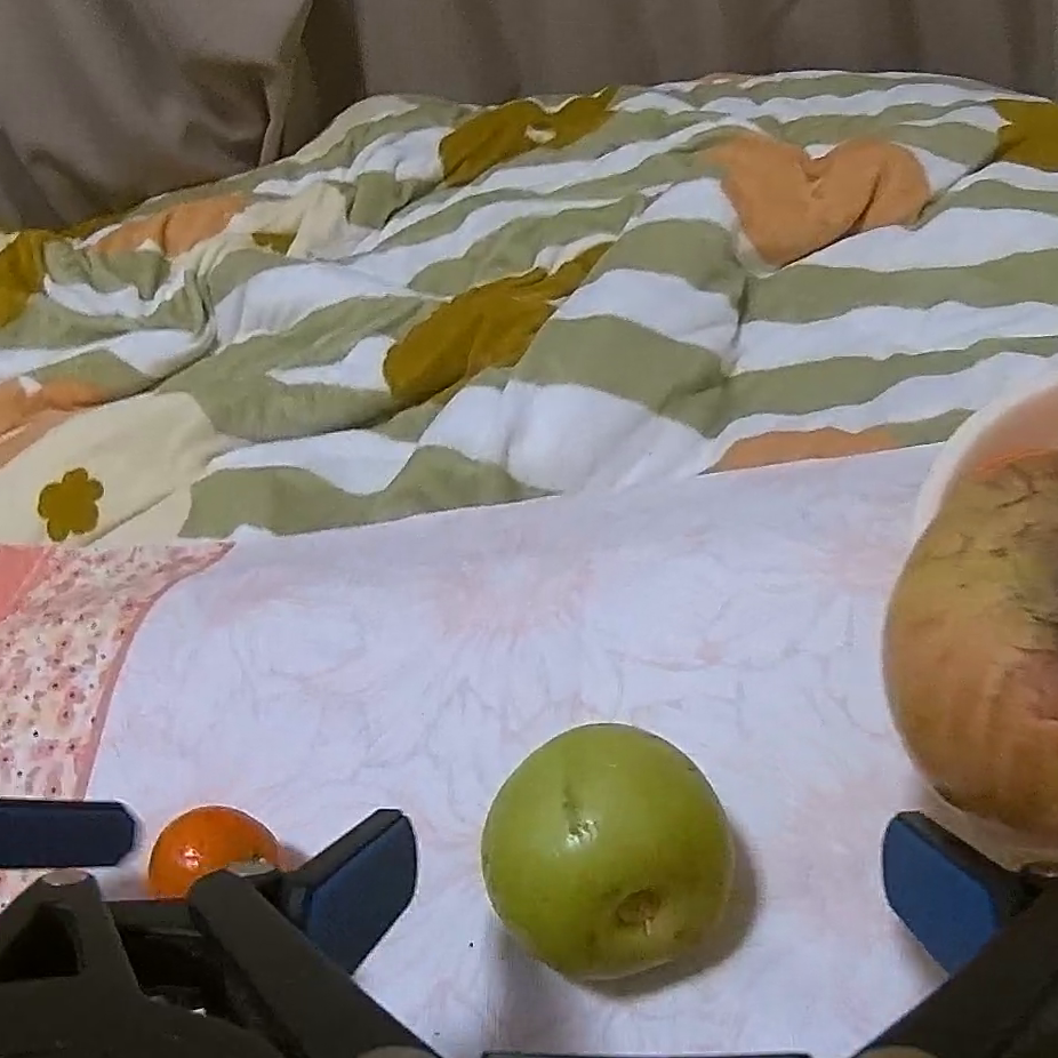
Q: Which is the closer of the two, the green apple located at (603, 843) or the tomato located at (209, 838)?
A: green apple
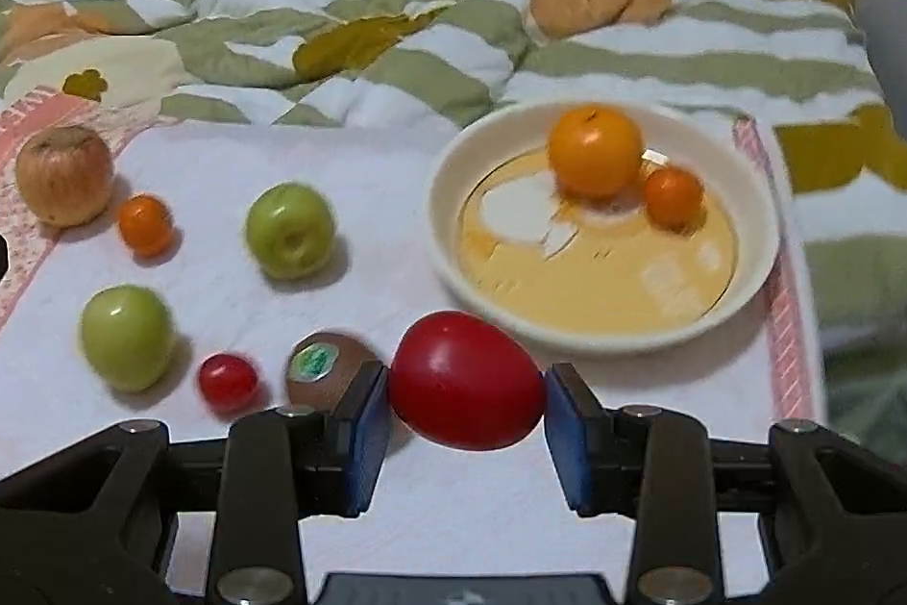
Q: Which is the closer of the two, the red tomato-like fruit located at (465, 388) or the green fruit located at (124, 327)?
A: red tomato-like fruit
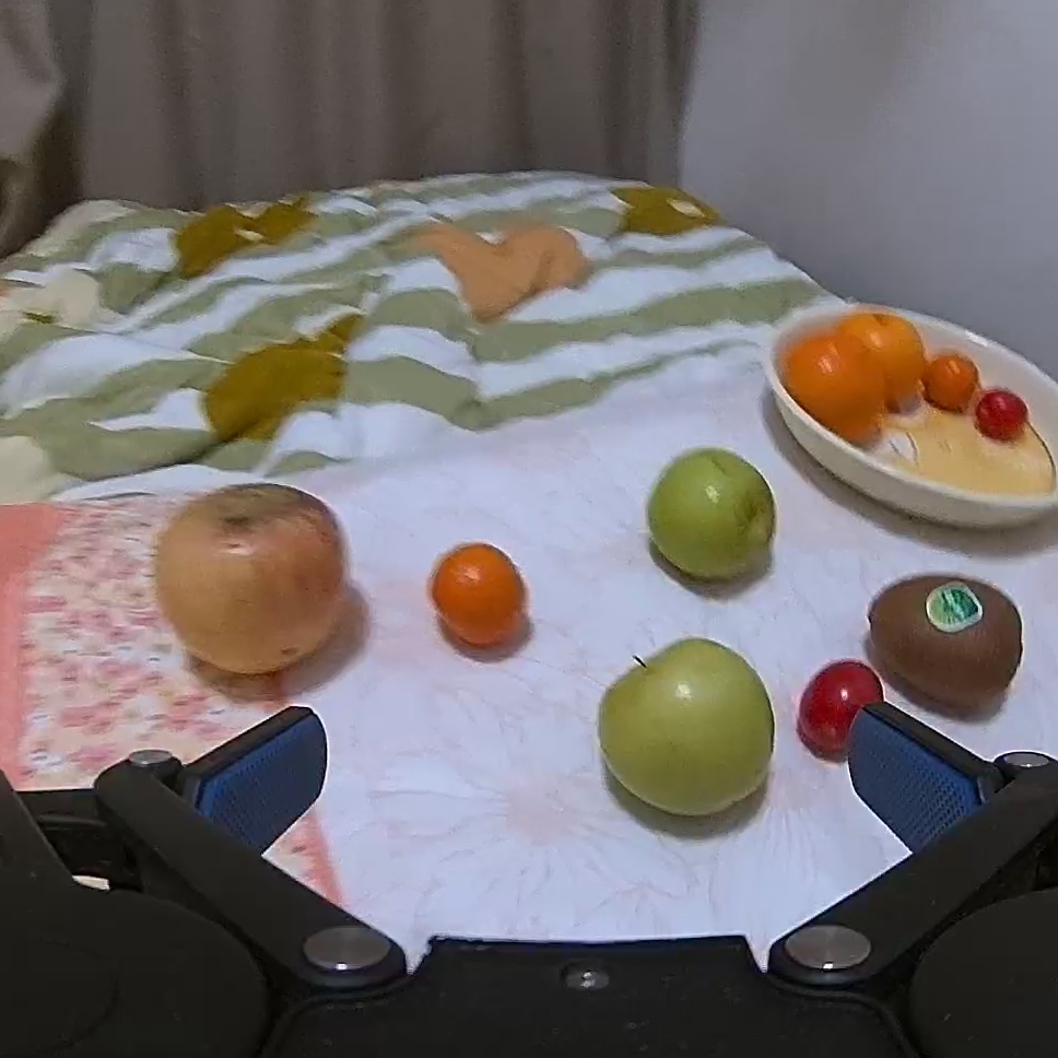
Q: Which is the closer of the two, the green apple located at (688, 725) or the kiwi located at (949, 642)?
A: green apple
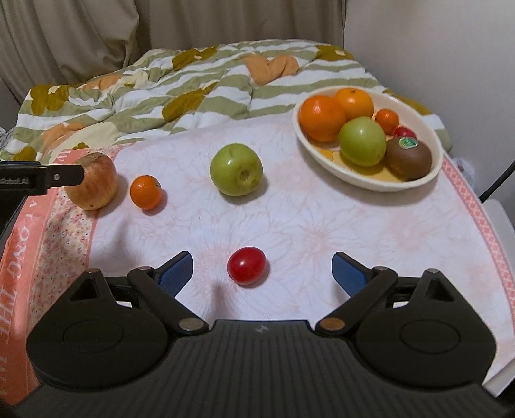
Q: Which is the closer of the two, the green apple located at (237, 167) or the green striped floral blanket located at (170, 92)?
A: green apple
